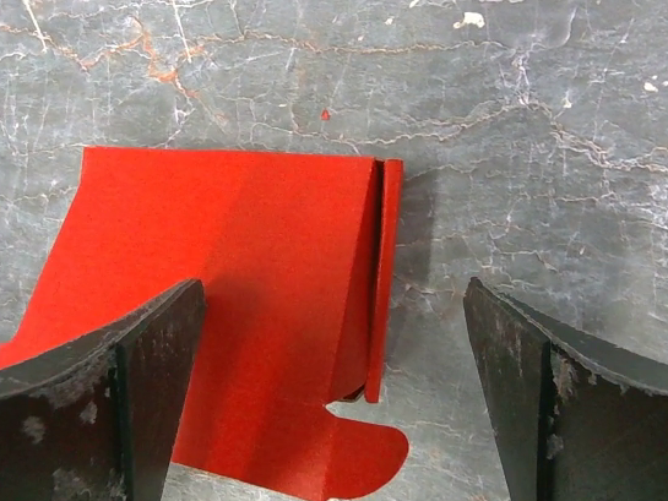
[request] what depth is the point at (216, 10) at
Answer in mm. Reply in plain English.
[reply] The distance between the lens and the point at (216, 10) is 208 millimetres.
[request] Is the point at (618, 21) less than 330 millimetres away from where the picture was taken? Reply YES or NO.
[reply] YES
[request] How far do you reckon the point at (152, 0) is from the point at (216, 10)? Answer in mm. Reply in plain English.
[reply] A string stretched from the point at (152, 0) to the point at (216, 10) would measure 36 millimetres.
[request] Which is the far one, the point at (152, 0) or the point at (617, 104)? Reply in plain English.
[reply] Comparing the point at (152, 0) with the point at (617, 104), the object at greater depth is the point at (152, 0).
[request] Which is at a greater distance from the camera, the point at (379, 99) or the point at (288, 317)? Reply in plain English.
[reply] Between the point at (379, 99) and the point at (288, 317), the one lying at greater depth is the point at (379, 99).
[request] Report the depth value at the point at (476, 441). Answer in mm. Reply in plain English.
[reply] Along the camera's viewing axis, the point at (476, 441) is 170 millimetres out.
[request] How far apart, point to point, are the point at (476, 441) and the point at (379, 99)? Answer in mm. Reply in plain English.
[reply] A string stretched from the point at (476, 441) to the point at (379, 99) would measure 131 millimetres.
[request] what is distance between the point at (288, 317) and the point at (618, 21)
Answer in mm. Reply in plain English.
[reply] The Euclidean distance from the point at (288, 317) to the point at (618, 21) measures 148 millimetres.
